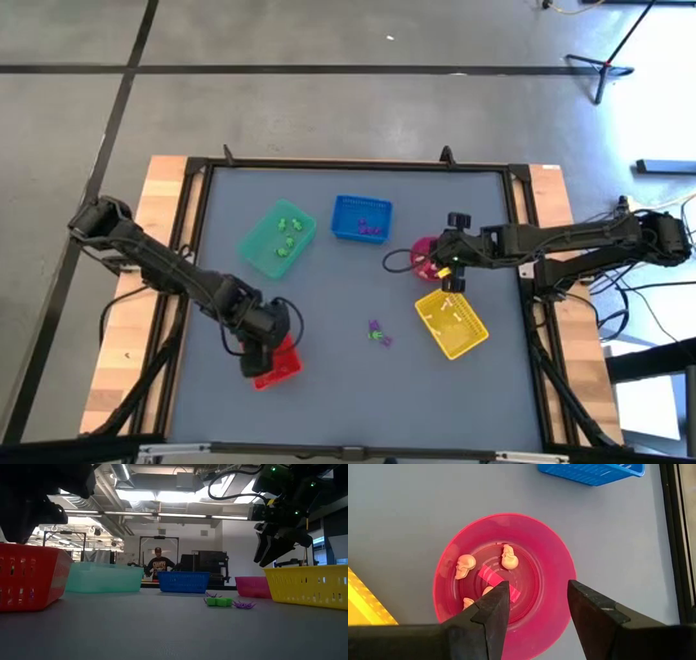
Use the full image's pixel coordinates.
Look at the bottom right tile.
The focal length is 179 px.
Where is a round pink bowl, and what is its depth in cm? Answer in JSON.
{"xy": [554, 567], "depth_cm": 17.6}
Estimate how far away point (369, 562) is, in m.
0.142
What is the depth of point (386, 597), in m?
0.145
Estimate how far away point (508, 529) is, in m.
0.161
